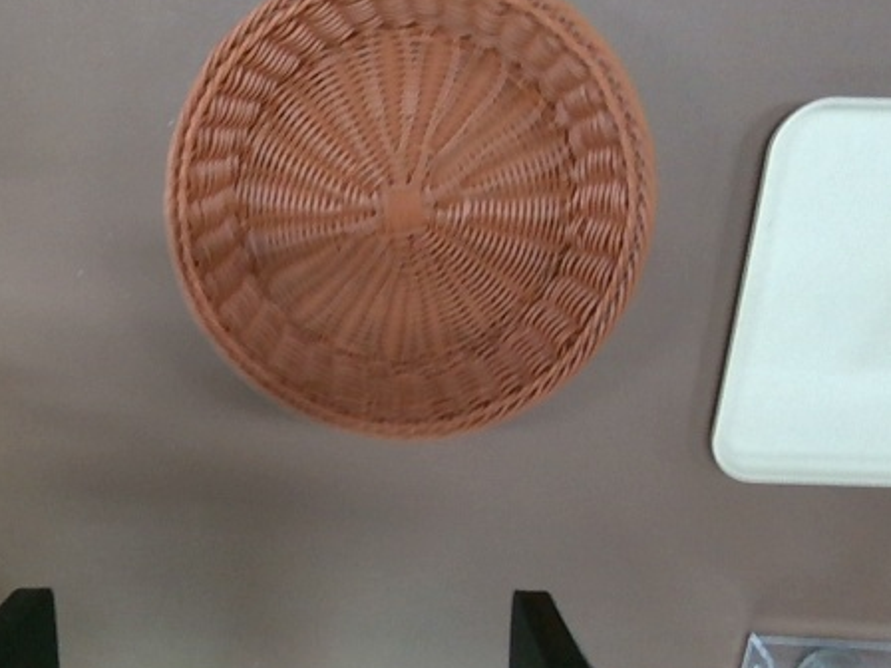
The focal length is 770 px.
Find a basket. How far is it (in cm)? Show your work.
Pixel: (410, 195)
Edges: (168, 193), (653, 193)
Span in the image = 653 − 168 = 485 px
Physical span ≈ 28.8 cm
Distance = focal length × physical span / span in the image = 770 × 28.8 / 485 = 45.7 cm
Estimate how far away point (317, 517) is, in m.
0.604
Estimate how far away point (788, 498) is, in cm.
57.7
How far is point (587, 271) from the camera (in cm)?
49.1
